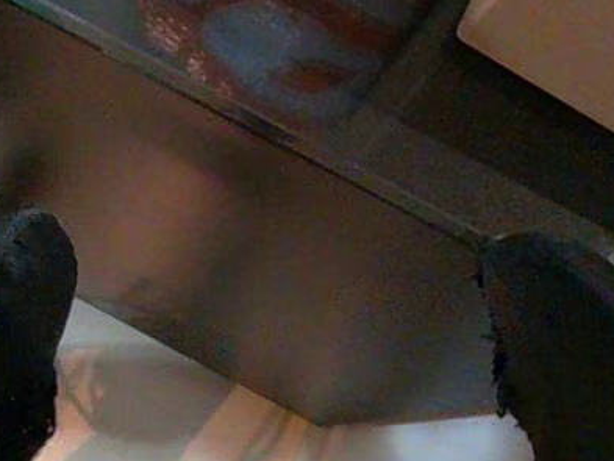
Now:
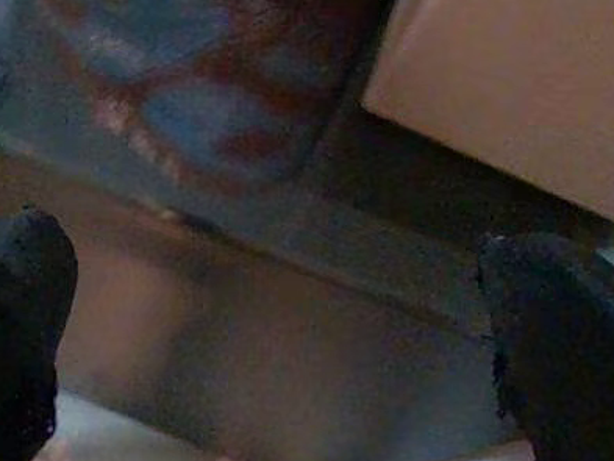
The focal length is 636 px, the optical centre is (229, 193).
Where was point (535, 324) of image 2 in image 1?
on the gripper
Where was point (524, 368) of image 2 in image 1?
on the gripper
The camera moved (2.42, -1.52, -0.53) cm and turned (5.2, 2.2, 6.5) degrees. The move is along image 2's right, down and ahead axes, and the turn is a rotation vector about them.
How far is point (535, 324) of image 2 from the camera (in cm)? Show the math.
In image 1: it moves with the camera, so can't triangulate
Depth ≈ 8.6 cm
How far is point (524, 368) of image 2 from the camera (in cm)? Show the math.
In image 1: it moves with the camera, so can't triangulate
Depth ≈ 8.9 cm
